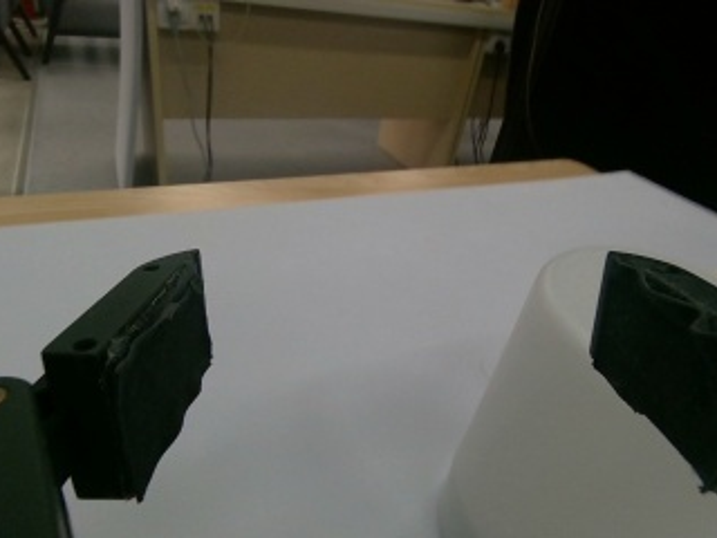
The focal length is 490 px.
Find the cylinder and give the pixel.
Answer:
[536,449]

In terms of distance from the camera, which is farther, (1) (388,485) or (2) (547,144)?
(2) (547,144)

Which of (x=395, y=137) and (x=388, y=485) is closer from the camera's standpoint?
(x=388, y=485)

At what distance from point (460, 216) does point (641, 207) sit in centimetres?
23.2

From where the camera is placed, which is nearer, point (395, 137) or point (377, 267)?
point (377, 267)

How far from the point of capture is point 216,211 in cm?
39.0

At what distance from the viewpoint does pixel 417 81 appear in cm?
179.2

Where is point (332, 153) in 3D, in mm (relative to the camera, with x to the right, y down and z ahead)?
(-121, -541, 2281)

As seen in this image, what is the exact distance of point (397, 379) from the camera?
269mm

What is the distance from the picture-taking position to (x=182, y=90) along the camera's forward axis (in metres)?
1.448

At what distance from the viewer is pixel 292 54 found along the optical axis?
1.525 meters

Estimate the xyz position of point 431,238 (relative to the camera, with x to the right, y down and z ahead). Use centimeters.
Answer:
(6.0, -2.5, 40.5)

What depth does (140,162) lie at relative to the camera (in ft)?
5.527

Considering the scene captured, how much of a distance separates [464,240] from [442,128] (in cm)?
180.1

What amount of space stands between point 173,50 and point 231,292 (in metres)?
1.321

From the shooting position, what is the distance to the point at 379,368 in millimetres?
274

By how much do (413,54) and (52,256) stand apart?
64.34 inches

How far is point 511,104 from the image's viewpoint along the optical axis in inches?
60.51
